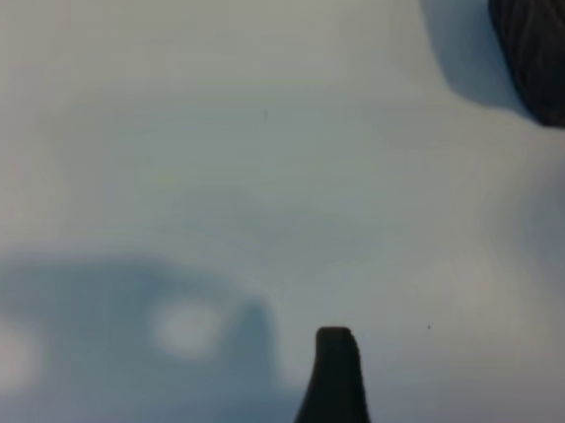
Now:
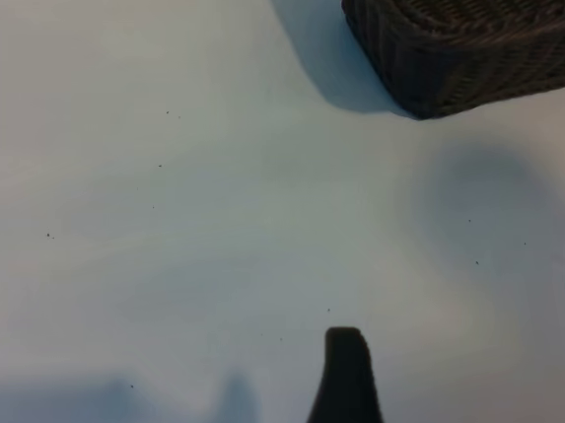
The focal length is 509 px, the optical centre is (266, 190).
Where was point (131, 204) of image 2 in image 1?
[215, 187]
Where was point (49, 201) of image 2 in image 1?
[141, 166]
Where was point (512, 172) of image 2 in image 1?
out of view
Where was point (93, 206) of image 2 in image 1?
[179, 180]
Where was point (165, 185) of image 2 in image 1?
[249, 176]
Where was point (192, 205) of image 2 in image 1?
[272, 202]
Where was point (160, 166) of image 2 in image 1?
[249, 156]
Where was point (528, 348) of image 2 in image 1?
out of view
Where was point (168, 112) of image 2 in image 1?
[267, 104]
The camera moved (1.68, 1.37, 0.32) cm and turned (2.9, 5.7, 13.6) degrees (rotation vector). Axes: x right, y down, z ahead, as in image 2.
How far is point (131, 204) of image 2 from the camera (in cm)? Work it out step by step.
Match in image 1: (215, 187)
Lens distortion: small
Without the rotation = (215, 187) rotated by (-2.9, -5.7, -13.6) degrees = (167, 231)
Disparity in x = 167 − 131 = 36 px
Pixels from centre = 167 − 266 = -99 px
Depth = (focal length × move right − pixels from centre × move ahead) / disparity = (509 × 1.68 − (-99) × 0.32) / 36 = (855.12 − (-31.68)) / 36 = 886.8 / 36 = 24.6 cm
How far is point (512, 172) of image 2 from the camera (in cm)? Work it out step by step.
Match in image 1: out of view, so can't triangulate
Depth by eye ≈ 26.2 cm
